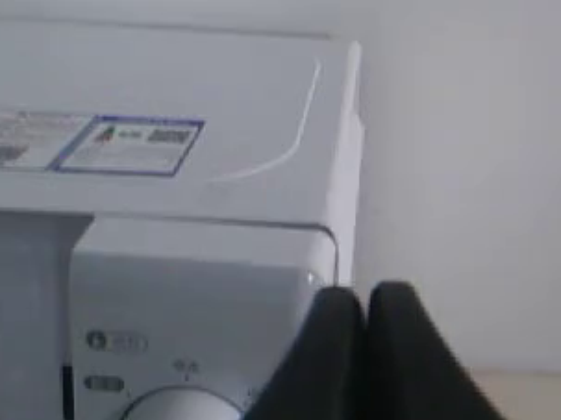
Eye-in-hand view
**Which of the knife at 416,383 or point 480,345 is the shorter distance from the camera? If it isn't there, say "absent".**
absent

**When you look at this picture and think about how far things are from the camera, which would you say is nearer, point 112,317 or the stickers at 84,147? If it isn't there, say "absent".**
point 112,317

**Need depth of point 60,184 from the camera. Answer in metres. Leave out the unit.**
0.336

